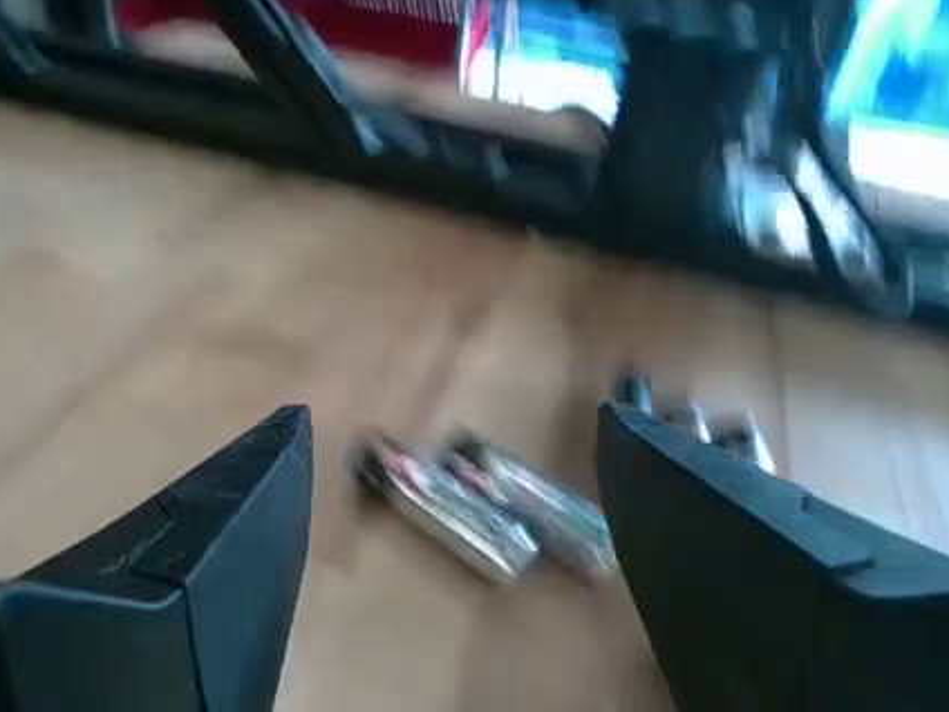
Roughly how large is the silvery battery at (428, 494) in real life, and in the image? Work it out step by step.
Real span ≈ 5.2 cm
Endpoints: (360, 444), (527, 566)
Apparent span = sqrt((527 - 360)^2 + (566 - 444)^2) = 207 px
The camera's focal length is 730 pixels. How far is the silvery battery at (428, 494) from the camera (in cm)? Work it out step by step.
Depth = focal length * real span / apparent span = 730 * 5.2 / 207 = 18.3 cm
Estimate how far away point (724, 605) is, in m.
0.073
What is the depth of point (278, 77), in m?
0.320
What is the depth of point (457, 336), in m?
0.248
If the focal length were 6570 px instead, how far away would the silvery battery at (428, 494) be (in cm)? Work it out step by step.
Depth = focal length * real span / apparent span = 6570 * 5.2 / 207 = 165.0 cm
